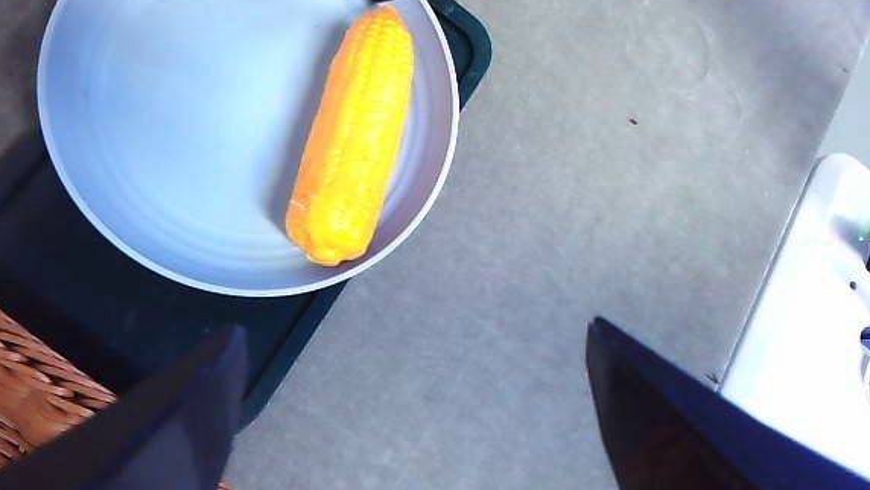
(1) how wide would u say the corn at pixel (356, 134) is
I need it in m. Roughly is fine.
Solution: roughly 0.05 m
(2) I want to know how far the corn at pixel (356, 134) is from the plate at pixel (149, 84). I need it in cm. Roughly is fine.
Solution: roughly 11 cm
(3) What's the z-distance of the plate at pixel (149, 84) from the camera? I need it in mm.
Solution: roughly 350 mm
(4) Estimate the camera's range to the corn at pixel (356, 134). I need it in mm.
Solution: roughly 335 mm
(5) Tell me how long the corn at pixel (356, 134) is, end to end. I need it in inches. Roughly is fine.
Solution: roughly 5 in
